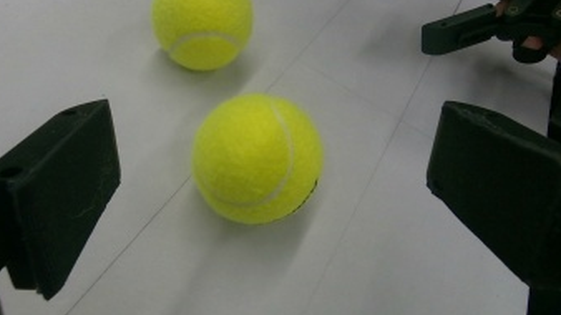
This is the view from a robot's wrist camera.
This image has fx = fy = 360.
Width of the ball at pixel (256, 158) please. (in inches) Tell me briefly. I'd put it at 2.5 inches.
How far away from the viewer does the ball at pixel (256, 158) sit? (in inches) Tell me briefly. Close to 6.1 inches.
